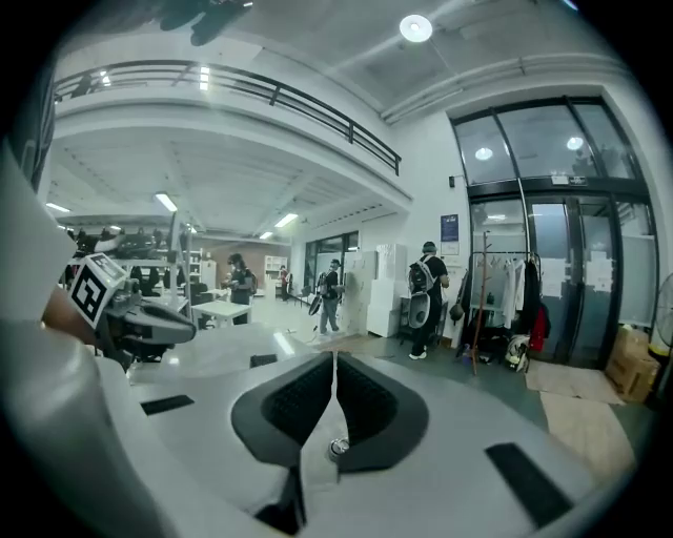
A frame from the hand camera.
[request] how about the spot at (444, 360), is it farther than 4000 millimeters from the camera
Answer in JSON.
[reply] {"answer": false}
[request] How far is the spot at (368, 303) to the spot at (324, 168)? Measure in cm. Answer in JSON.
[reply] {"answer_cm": 241.4}
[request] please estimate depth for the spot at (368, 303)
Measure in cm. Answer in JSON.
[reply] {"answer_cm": 306.4}
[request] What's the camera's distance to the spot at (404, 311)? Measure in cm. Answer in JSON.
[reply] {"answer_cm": 268.9}
